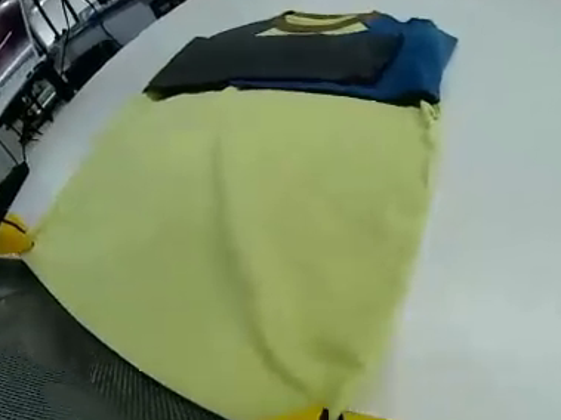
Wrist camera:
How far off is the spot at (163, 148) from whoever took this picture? Around 280 mm.
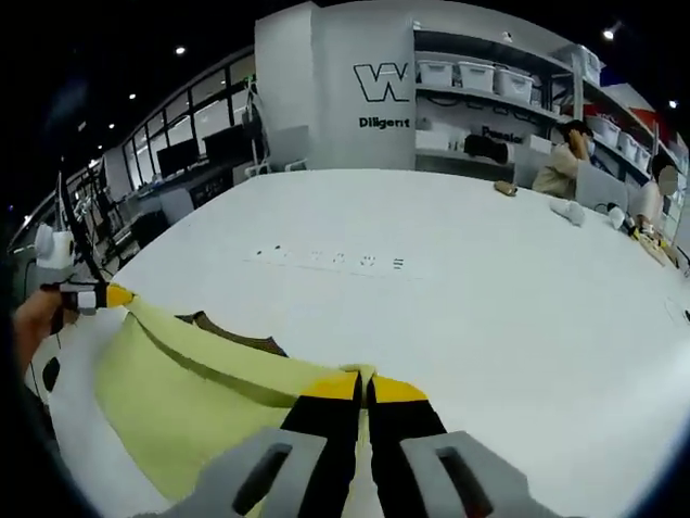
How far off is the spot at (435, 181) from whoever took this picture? Around 652 mm.
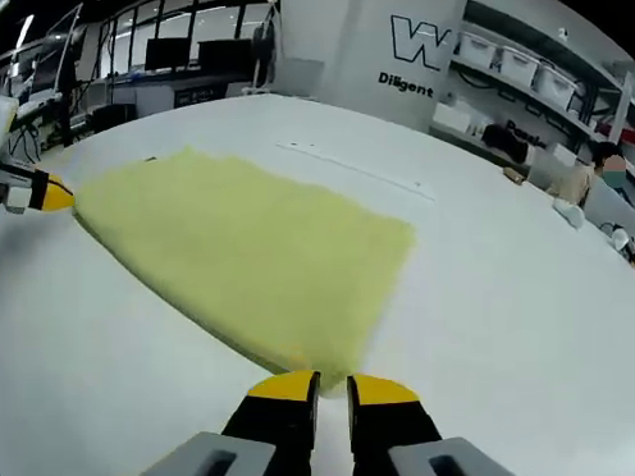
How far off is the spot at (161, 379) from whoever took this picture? Around 120 mm.
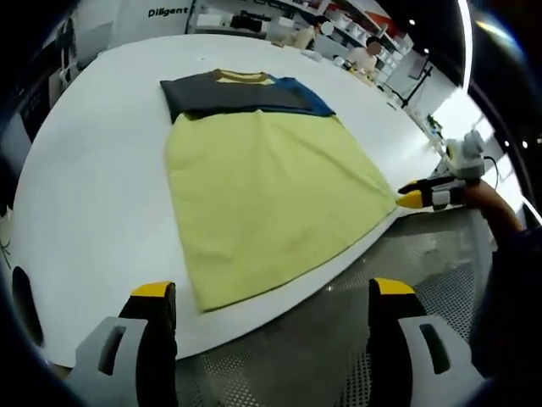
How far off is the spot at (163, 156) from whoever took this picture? Around 177 mm.
